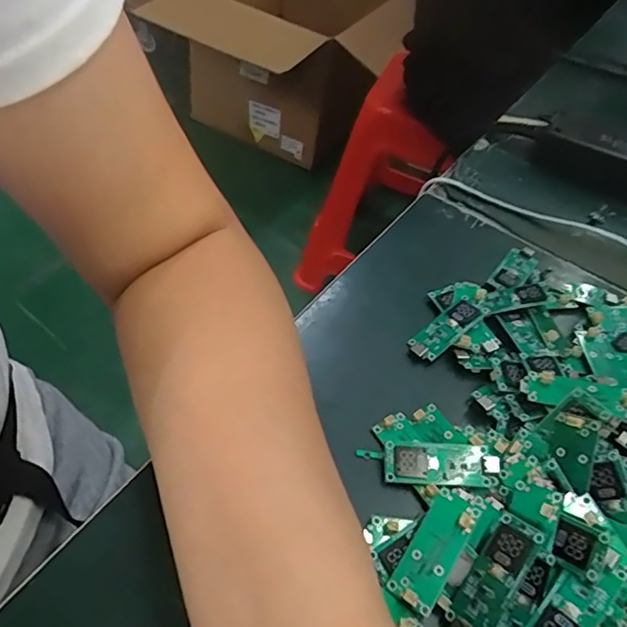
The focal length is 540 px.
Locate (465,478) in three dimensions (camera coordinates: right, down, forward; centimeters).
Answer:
(6.9, 7.5, 24.8)

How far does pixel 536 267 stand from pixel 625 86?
361 mm

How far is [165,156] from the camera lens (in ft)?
0.740

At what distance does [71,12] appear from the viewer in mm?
172

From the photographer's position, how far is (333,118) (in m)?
1.472

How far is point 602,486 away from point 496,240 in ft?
0.630

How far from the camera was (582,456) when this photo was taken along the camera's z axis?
237 mm

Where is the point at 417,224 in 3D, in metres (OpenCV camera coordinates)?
(0.078, -0.067, 0.406)

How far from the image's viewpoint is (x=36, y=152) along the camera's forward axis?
192 millimetres

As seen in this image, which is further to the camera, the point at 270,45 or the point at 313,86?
the point at 313,86

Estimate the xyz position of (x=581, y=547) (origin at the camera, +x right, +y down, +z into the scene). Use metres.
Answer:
(0.104, 0.091, 0.214)

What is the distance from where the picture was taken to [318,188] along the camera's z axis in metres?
1.605

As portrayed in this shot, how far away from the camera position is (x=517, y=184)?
1.393ft

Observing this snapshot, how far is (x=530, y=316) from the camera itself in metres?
0.318

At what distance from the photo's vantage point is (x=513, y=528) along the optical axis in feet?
0.716

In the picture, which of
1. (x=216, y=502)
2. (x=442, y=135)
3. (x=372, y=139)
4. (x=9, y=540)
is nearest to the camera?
(x=216, y=502)

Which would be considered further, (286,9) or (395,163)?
(286,9)

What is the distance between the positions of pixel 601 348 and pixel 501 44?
1.715ft

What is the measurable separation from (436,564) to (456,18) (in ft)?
2.542

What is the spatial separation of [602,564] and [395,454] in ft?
0.292

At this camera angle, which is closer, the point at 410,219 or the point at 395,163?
the point at 410,219

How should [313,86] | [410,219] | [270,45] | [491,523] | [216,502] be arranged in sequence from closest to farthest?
[216,502], [491,523], [410,219], [270,45], [313,86]

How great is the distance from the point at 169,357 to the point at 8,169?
91 mm
